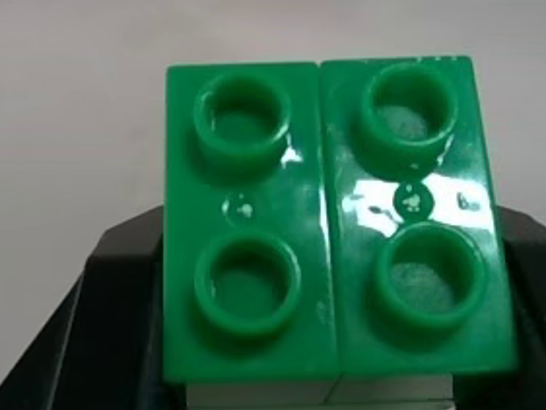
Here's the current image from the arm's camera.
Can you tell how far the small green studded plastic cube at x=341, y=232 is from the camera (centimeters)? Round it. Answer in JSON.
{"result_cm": 8}
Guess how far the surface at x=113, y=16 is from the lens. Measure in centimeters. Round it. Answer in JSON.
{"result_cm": 16}
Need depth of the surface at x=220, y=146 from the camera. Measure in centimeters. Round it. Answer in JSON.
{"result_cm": 7}
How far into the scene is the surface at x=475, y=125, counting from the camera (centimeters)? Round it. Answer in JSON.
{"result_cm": 8}
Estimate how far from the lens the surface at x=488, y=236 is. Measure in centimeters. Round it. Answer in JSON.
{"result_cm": 8}
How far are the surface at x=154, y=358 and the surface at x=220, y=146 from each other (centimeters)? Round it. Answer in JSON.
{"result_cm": 2}
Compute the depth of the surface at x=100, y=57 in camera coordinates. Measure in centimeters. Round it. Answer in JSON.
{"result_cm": 15}
